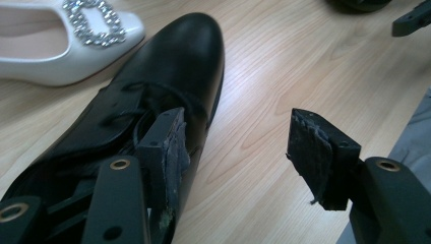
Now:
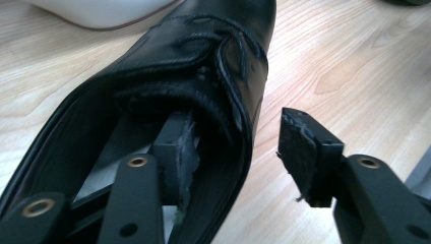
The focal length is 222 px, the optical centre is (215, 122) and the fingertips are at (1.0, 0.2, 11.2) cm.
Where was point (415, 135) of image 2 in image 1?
[377, 141]
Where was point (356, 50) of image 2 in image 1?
[314, 65]
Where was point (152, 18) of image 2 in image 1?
[112, 68]
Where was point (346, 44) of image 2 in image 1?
[303, 60]
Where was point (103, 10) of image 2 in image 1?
[62, 71]
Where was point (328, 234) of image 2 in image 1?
out of view
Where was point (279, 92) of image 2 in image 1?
[239, 118]
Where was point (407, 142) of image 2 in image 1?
[370, 148]
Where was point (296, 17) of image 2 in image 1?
[252, 42]
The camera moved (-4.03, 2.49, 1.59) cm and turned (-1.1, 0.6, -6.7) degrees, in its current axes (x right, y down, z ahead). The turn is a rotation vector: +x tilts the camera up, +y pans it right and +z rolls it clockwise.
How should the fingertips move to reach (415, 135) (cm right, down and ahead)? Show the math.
Match in image 1: (377, 141)
Lens distortion: small
With the camera's turn undone = (377, 141) rotated by (1.1, -0.6, 6.7) degrees = (370, 155)
Parallax in x = 370 − 415 = -45 px
Pixels from centre = 370 − 215 = 155 px
Depth = (focal length × move right − pixels from centre × move ahead) ÷ parallax = (222 × (-4.03) − 155 × 1.59) ÷ (-45) = (-894.66 − 246.45) ÷ (-45) = -1141.11 ÷ (-45) = 25.4 cm
Right of the camera ≈ 23.2 cm
Down from the camera ≈ 1.6 cm
From the fingertips = (right, down, depth) − fingertips = (23.2, 1.6, 25.4) − (1.0, 0.2, 11.2) = (22.2, 1.4, 14.2) cm
Between the fingers? no
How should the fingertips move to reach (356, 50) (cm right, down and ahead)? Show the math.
Match in image 1: (314, 65)
Lens distortion: small
With the camera's turn undone = (314, 65) rotated by (1.1, -0.6, 6.7) degrees = (318, 73)
Parallax in x = 318 − 356 = -38 px
Pixels from centre = 318 − 215 = 103 px
Depth = (focal length × move right − pixels from centre × move ahead) ÷ parallax = (222 × (-4.03) − 103 × 1.59) ÷ (-38) = (-894.66 − 163.77) ÷ (-38) = -1058.43 ÷ (-38) = 27.9 cm
Right of the camera ≈ 17.9 cm
Down from the camera ≈ -9.2 cm
From the fingertips = (right, down, depth) − fingertips = (17.9, -9.2, 27.9) − (1.0, 0.2, 11.2) = (16.9, -9.4, 16.7) cm
Between the fingers? no
